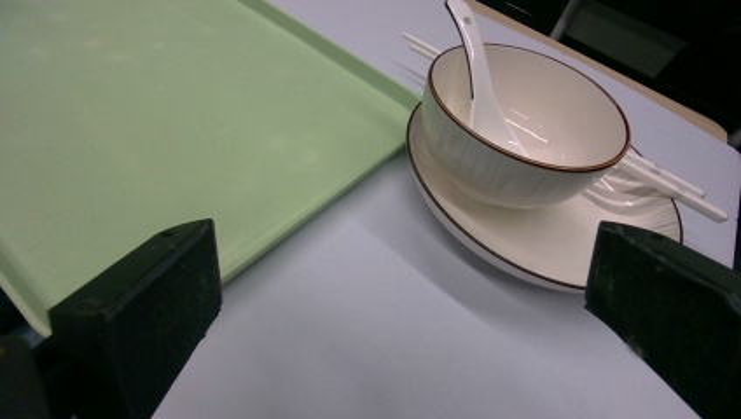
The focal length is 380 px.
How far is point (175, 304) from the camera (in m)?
0.071
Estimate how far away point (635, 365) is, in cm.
20.0
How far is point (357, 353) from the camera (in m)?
0.177
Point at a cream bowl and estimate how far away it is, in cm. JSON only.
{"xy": [565, 117], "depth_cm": 24.8}
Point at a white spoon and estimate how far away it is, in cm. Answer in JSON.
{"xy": [486, 123], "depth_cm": 24.1}
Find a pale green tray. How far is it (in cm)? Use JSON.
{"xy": [189, 112], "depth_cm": 25.3}
